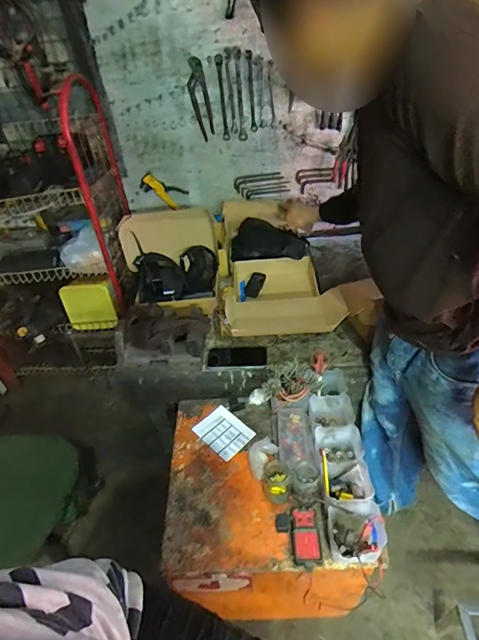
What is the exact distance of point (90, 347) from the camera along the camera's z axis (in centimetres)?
192.1

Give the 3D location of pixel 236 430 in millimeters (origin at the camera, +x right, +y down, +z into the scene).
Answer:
(-8, 297, 1056)

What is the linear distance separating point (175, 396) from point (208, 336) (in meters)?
0.207

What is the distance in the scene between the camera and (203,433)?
41.84 inches

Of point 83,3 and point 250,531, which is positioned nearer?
point 250,531

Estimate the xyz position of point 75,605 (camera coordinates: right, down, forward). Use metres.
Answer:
(-0.104, 0.181, 0.248)

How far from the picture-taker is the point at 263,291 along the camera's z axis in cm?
137.4

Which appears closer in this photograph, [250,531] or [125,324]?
[250,531]

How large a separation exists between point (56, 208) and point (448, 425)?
4.552ft

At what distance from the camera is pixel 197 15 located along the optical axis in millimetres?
1084

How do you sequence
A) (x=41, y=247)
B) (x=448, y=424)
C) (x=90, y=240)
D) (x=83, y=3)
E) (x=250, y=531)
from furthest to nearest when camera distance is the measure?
(x=41, y=247) > (x=90, y=240) > (x=83, y=3) > (x=250, y=531) > (x=448, y=424)

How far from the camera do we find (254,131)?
4.271 feet

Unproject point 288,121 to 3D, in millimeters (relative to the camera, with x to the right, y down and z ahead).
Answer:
(161, -646, 1279)

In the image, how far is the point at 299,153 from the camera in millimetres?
1352

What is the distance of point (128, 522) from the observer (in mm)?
1323

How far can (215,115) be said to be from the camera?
126.5 cm

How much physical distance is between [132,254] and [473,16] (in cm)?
110.1

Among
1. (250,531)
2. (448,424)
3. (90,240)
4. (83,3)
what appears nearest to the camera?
(448,424)

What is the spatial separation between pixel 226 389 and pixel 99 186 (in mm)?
825

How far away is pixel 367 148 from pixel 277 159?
76.7 cm

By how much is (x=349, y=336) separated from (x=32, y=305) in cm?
123.1

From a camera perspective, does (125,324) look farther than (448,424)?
Yes

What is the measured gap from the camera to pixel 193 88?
119.4 centimetres
